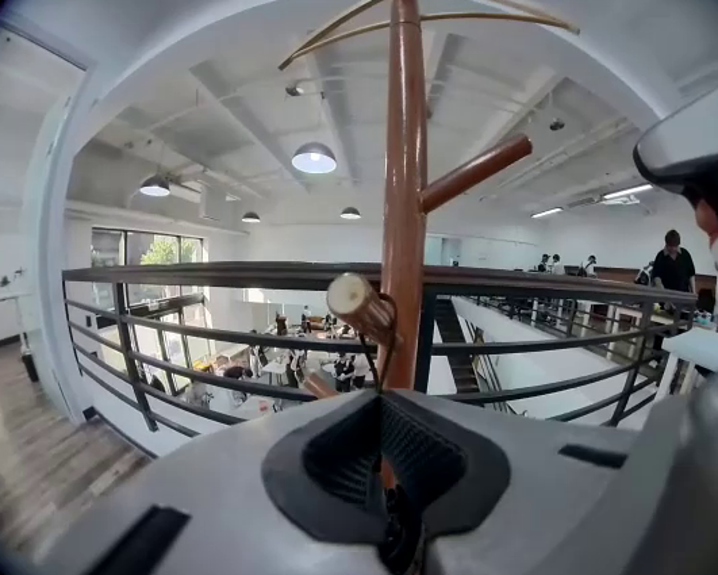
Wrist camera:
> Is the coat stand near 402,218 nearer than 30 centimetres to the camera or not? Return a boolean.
True
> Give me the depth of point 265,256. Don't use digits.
Six hundred ninety-five centimetres
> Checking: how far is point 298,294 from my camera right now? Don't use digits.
Seven hundred three centimetres
